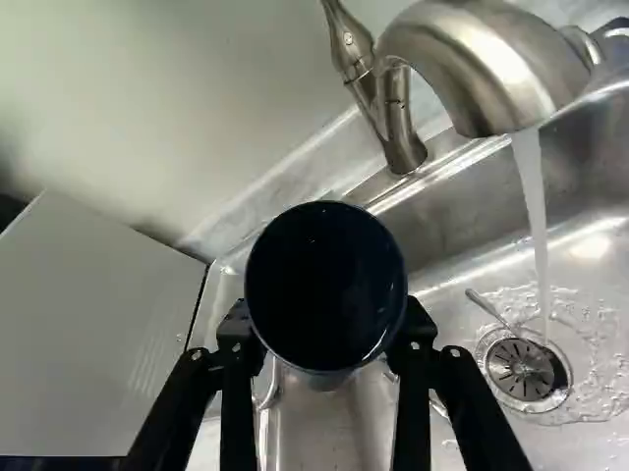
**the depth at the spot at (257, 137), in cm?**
40.8 cm

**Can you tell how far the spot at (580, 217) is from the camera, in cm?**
34.6 cm

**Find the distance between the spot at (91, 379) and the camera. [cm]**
31.0 cm

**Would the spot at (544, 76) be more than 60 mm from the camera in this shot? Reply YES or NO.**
YES

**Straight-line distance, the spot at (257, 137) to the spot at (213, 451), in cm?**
48.3 cm

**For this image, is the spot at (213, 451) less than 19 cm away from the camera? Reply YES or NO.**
NO

